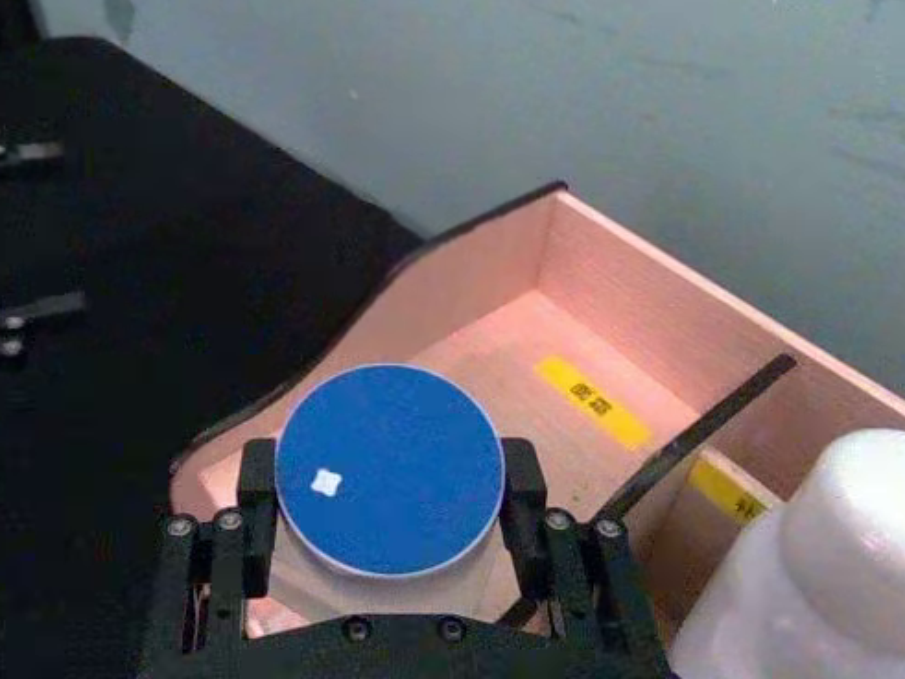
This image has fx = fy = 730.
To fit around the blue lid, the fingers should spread 5 cm.
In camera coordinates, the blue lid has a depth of 15 cm.
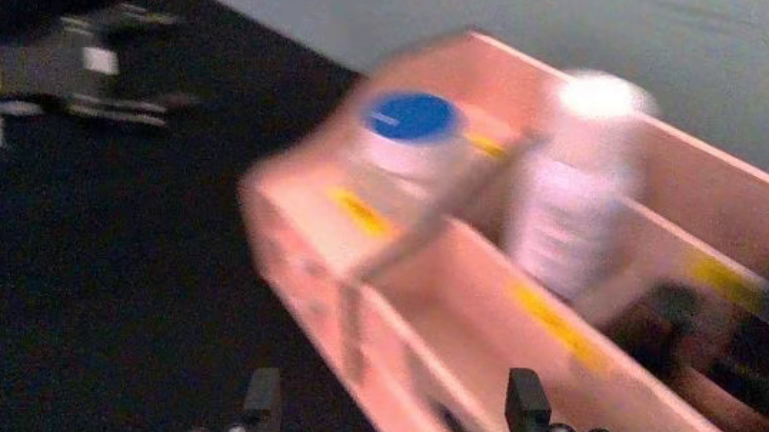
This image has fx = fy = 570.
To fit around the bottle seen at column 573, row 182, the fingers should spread 5 cm.
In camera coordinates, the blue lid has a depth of 30 cm.
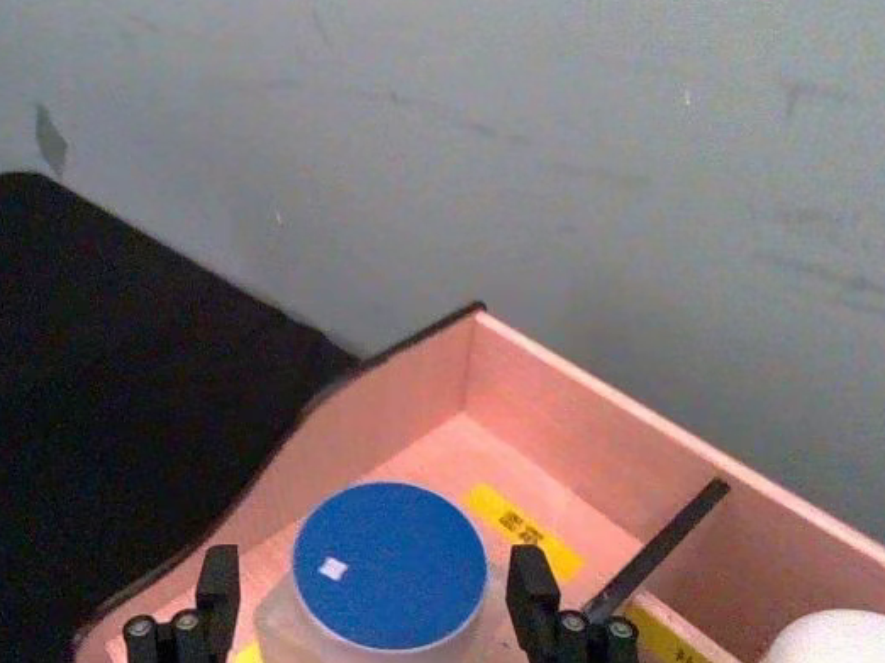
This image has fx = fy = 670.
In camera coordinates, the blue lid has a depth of 17 cm.
